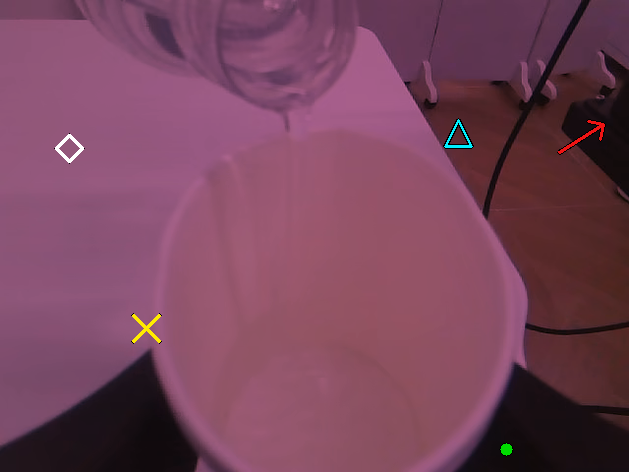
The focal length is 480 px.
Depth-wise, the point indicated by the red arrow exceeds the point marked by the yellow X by 4.1 inches.
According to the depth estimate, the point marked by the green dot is 2.8 inches from the camera.
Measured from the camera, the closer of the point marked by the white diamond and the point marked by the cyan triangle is the point marked by the white diamond.
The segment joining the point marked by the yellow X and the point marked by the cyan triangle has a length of 59.2 inches.
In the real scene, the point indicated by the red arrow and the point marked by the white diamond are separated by 14.2 inches, point to point.
